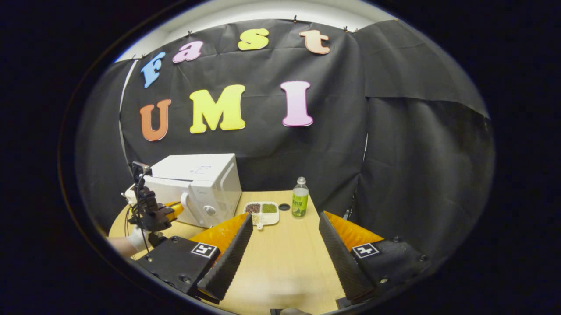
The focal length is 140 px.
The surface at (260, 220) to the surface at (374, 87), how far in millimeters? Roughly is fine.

1023 mm

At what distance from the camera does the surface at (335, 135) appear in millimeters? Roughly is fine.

794 mm

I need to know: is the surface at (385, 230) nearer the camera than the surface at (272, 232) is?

no

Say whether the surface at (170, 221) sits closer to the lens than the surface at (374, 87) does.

yes

